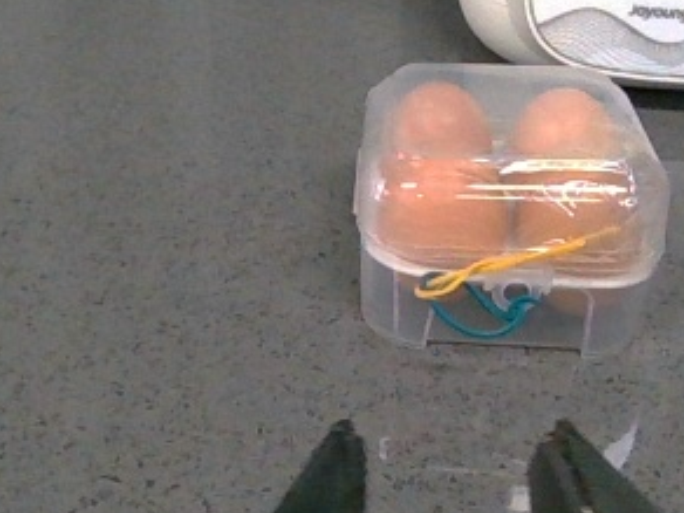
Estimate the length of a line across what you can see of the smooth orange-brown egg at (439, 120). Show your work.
Real size ≈ 3.4 cm
Endpoints: (392, 120), (486, 120)
Apparent size = 486 - 392 = 94 px
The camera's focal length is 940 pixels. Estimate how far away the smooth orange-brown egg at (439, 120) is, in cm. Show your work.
Distance from the camera = focal length × real size / apparent size = 940 × 3.4 / 94 = 34.0 cm
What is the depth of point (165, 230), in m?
0.368
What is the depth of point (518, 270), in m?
0.290
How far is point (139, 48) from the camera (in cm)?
53.6
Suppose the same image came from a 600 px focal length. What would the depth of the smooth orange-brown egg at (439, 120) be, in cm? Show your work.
Distance from the camera = focal length × real size / apparent size = 600 × 3.4 / 94 = 21.7 cm
